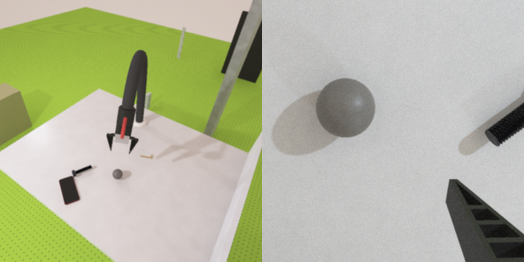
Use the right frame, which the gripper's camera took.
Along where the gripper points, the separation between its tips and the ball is 12 cm.
